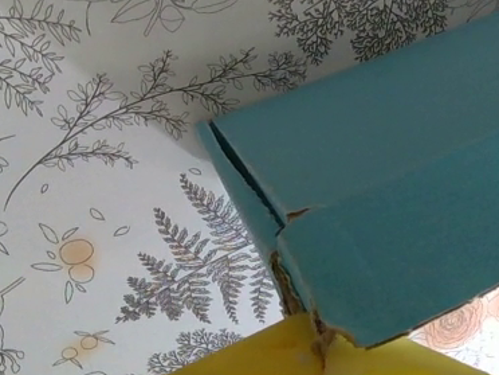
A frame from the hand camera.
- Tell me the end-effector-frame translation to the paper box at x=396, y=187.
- Go 13 millimetres right, 22 millimetres up and 16 millimetres forward.
